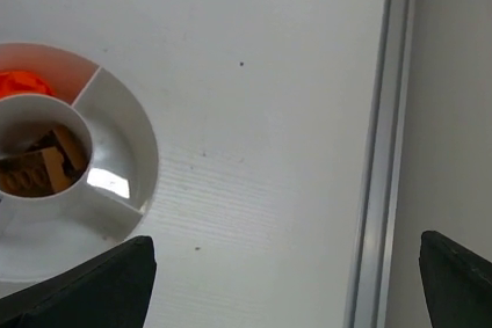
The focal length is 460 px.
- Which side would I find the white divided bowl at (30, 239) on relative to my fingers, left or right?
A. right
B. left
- B
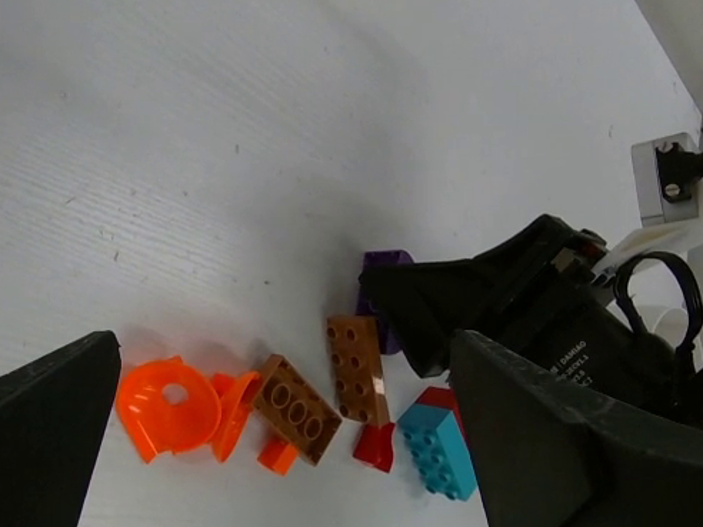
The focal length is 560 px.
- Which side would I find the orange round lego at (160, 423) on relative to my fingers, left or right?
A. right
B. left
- B
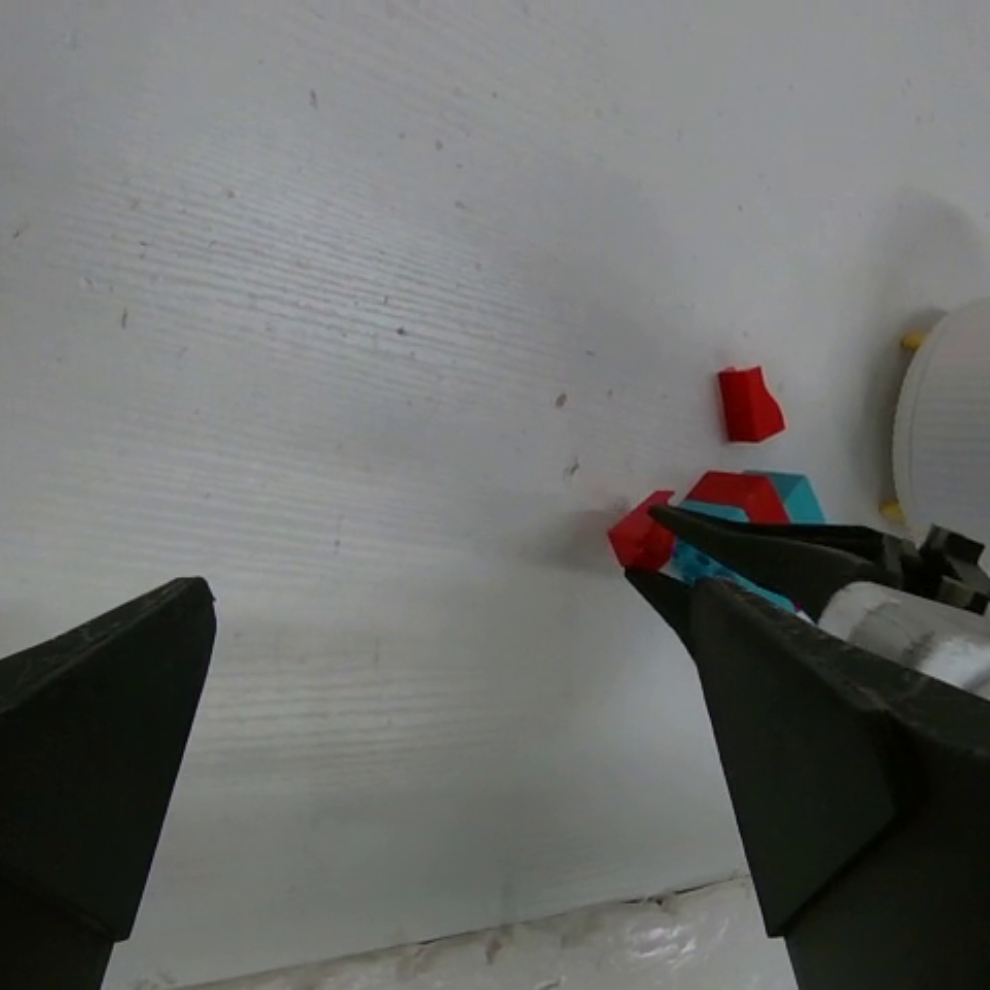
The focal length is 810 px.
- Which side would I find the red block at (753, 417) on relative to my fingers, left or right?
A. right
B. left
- A
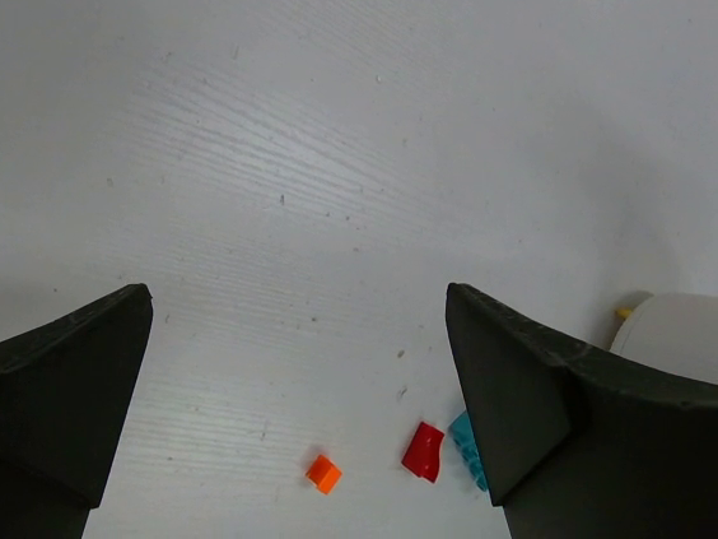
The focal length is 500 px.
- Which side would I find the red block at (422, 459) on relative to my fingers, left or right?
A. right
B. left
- A
